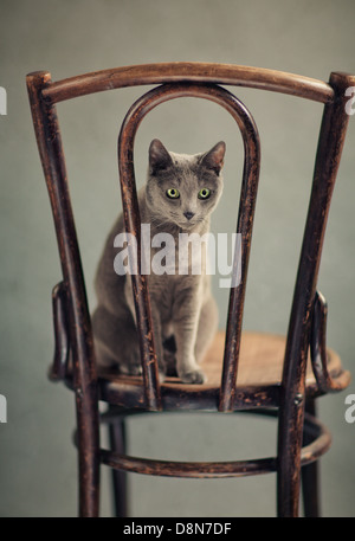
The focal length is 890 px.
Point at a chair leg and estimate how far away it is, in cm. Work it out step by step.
Pixel: (88, 459)
Edges: (78, 393), (90, 516)
Size in pixels = sqrt((90 - 78)^2 + (516 - 393)^2) = 124 px
Real size: about 16.8 cm
Distance = focal length * real size / size in pixels = 890 * 16.8 / 124 = 120.6 cm
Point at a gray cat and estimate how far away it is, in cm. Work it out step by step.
Pixel: (175, 291)
Edges: (140, 372), (187, 156)
Size in pixels = sqrt((187 - 140)^2 + (372 - 156)^2) = 221 px
Real size: about 30.9 cm
Distance = focal length * real size / size in pixels = 890 * 30.9 / 221 = 124.4 cm
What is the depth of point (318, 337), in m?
1.168
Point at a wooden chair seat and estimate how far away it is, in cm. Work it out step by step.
Pixel: (247, 379)
Edges: (101, 393), (337, 358)
Size in pixels = sqrt((337 - 101)^2 + (393 - 358)^2) = 239 px
Real size: about 32.8 cm
Distance = focal length * real size / size in pixels = 890 * 32.8 / 239 = 122.1 cm
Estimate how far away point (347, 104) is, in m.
1.058
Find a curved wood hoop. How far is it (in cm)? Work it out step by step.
Pixel: (241, 227)
Edges: (189, 83), (220, 410)
Size in pixels = sqrt((220 - 189)^2 + (410 - 83)^2) = 328 px
Real size: about 39.1 cm
Distance = focal length * real size / size in pixels = 890 * 39.1 / 328 = 106.1 cm
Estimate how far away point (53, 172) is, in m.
1.119
